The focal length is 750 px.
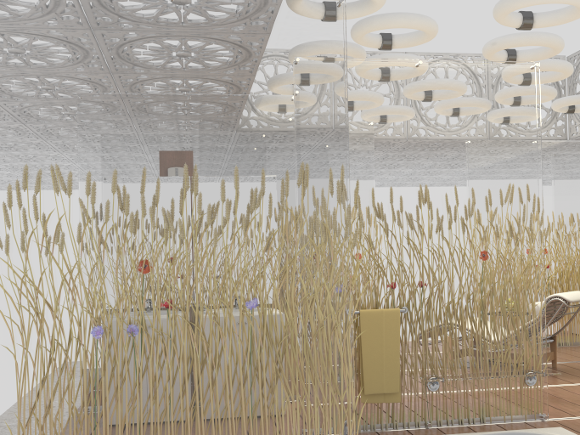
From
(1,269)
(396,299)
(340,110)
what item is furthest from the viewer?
(396,299)

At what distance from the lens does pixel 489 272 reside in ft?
17.5

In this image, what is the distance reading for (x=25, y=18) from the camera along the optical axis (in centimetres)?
378

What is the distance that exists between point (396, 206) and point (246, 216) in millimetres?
1697

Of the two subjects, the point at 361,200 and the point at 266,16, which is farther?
the point at 361,200

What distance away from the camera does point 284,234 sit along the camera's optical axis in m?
3.89

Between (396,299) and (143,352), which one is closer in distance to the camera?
(143,352)

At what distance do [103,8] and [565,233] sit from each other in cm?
721

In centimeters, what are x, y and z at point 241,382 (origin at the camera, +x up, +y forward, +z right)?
(-84, 383, -25)

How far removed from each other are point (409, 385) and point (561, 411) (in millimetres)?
1344

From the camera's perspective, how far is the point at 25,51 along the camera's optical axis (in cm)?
377

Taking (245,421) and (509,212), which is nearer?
(245,421)

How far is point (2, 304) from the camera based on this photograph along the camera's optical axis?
3699 millimetres

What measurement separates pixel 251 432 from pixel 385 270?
181 centimetres

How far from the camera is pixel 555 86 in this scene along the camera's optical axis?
35.7 feet

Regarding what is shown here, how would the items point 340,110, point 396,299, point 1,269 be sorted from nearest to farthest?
point 1,269, point 340,110, point 396,299

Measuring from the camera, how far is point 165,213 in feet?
12.5

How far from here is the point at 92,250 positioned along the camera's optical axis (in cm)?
377

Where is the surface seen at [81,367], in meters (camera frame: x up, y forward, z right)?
(-0.74, 3.73, -1.03)

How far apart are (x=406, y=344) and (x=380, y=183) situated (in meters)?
1.14

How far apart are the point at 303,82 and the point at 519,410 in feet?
9.67

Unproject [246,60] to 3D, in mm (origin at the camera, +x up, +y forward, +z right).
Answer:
(802, 3912, -220)

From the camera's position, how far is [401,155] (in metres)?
5.28
